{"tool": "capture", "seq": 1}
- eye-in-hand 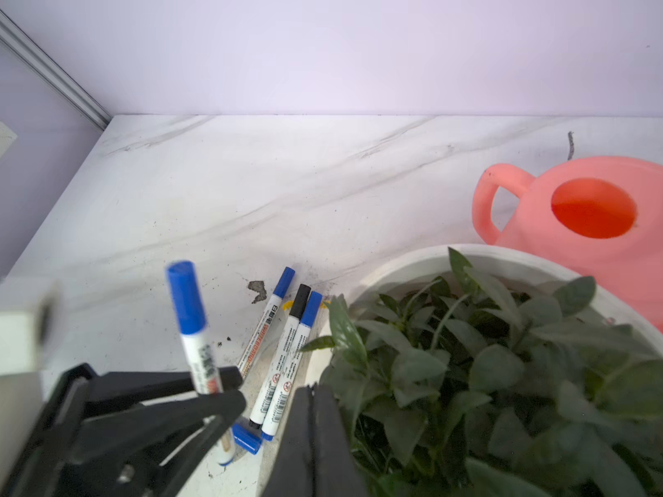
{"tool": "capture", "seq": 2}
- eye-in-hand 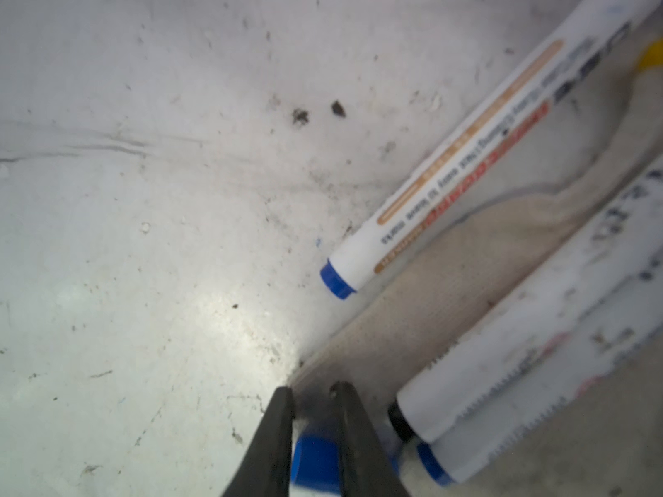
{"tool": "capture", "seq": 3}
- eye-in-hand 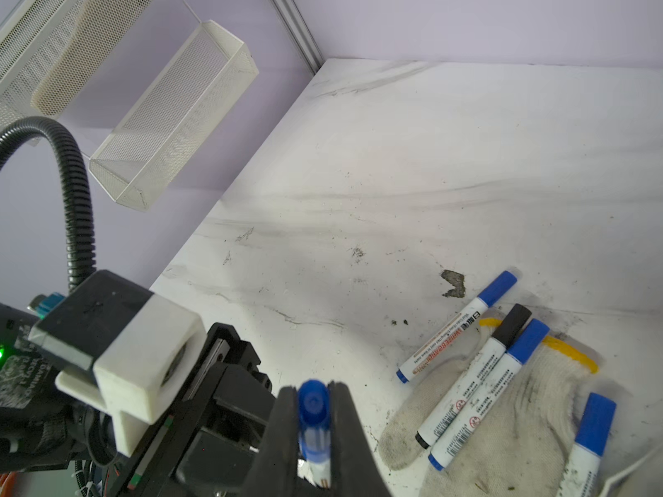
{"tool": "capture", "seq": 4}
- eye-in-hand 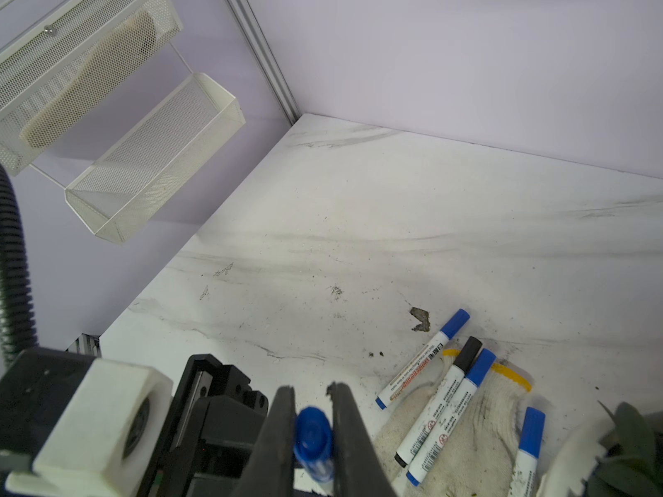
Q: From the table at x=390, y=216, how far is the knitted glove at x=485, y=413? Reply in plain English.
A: My estimate is 262 mm.
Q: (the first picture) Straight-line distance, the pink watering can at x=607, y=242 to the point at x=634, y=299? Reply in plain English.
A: roughly 30 mm
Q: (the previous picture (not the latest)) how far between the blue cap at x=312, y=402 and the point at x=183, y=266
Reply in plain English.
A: approx 600 mm
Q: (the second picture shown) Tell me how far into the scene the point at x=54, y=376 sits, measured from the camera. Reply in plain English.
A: That's 120 mm.
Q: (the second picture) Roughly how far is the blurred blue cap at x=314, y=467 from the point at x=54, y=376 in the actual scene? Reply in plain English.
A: 126 mm
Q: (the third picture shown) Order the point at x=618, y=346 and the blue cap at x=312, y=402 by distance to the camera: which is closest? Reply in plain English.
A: The blue cap at x=312, y=402 is in front.
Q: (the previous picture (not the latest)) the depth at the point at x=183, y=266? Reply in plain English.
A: The point at x=183, y=266 sits about 591 mm away.
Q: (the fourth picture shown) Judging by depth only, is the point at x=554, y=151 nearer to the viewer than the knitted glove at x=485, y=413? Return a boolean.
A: False
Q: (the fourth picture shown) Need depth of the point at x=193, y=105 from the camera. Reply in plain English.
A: Depth: 543 mm.
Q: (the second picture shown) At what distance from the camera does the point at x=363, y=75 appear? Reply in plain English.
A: Roughly 87 mm.
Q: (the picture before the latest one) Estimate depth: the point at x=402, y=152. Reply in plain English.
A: That's 410 mm.
